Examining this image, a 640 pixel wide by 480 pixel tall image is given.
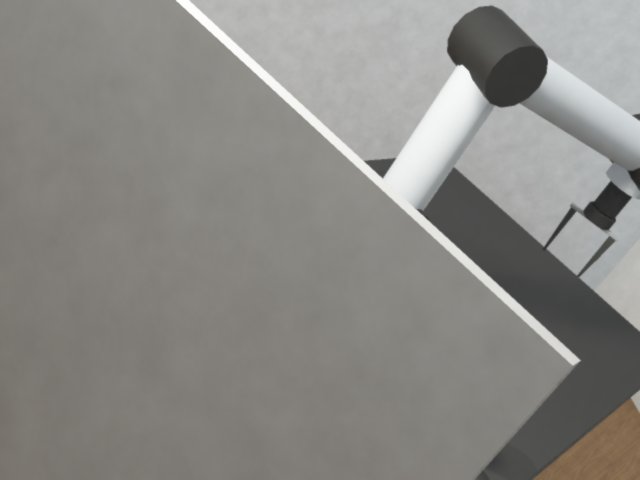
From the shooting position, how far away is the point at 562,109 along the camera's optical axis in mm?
1764

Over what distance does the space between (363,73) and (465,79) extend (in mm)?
2772

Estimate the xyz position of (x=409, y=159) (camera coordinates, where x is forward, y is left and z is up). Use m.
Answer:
(1.740, -0.141, 0.127)

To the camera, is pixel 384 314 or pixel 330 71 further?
pixel 330 71

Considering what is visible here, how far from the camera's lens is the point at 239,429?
1018 millimetres

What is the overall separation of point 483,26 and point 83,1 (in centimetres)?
76.1

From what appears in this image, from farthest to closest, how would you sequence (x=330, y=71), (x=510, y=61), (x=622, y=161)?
(x=330, y=71)
(x=622, y=161)
(x=510, y=61)

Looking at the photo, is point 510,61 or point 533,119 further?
point 533,119

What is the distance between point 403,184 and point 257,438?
0.81 meters

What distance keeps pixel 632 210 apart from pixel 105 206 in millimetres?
4227

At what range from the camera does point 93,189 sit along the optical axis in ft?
3.54

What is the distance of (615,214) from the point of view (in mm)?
2044

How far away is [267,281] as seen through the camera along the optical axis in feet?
3.24

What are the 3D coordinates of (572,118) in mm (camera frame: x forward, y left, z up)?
(1790, -409, 197)

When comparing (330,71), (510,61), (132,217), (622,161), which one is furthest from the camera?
(330,71)

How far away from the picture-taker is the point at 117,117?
3.462 ft

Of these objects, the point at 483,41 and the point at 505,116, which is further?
the point at 505,116

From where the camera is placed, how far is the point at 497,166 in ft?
15.56

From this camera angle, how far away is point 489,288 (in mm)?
879

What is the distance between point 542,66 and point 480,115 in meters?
0.12

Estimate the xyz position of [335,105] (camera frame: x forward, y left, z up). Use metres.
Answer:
(4.471, -0.063, 0.545)

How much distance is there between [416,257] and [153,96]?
11.95 inches

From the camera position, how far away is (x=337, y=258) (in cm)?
94.7
